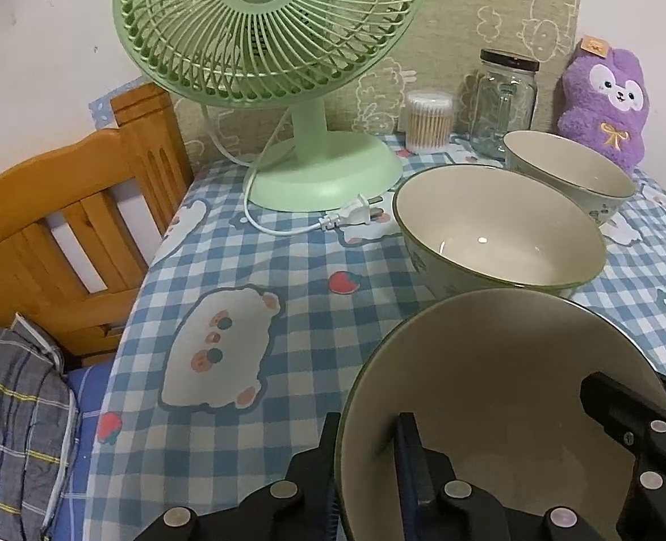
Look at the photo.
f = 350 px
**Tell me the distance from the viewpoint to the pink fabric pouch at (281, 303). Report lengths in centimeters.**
Pink fabric pouch not visible.

**From the camera's point of view, is point (463, 372) or point (491, 266) farther away?**
Point (491, 266).

**Find a green desk fan and give the pixel.**
(272, 49)

**Distance of point (449, 371) from the lens? Report lengths in centimeters.**
12.3 centimeters.

**Which is closer to the camera if you compare point (370, 347) and the smaller flowered bowl at (568, 168)?**
Point (370, 347).

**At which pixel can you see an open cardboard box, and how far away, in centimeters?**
No open cardboard box in view.

